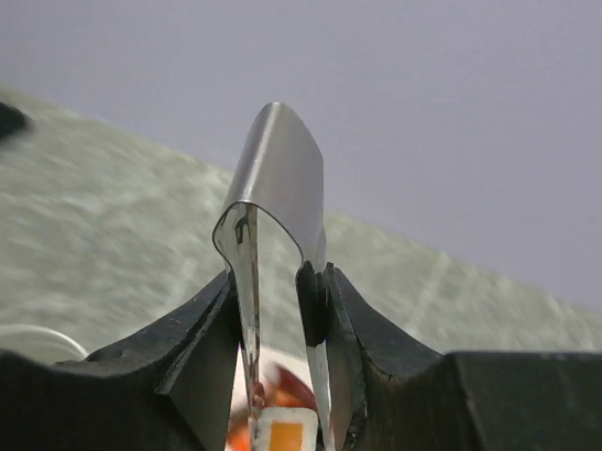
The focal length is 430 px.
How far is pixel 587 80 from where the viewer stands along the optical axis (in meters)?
0.431

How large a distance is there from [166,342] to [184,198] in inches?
20.28

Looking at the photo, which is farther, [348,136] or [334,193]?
[334,193]

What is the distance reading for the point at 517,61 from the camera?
0.439 m

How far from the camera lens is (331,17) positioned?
0.465 meters

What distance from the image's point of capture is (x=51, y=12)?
56.1cm

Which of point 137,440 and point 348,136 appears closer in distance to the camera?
point 137,440

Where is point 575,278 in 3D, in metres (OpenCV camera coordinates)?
(0.380, 0.074, 0.599)

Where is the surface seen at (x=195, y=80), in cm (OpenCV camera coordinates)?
(-13.9, -19.1, 56.6)

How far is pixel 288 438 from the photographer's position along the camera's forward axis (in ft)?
0.405

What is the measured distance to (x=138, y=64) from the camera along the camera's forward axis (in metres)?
0.575

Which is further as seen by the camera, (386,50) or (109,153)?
(109,153)

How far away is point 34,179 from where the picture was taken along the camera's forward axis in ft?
1.770

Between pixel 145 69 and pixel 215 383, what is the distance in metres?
0.582

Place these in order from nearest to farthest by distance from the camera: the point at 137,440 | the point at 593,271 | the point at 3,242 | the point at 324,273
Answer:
the point at 137,440, the point at 324,273, the point at 3,242, the point at 593,271

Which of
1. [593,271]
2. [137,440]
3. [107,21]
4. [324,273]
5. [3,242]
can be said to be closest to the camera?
[137,440]

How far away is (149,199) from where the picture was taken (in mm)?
561

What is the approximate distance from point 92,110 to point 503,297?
65.1cm

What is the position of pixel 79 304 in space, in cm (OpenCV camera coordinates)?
(-23.0, 8.2, 44.5)

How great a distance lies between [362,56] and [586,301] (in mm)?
472

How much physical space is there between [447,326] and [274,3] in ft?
1.410

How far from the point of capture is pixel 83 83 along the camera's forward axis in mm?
617

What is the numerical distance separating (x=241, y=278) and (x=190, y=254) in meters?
0.415
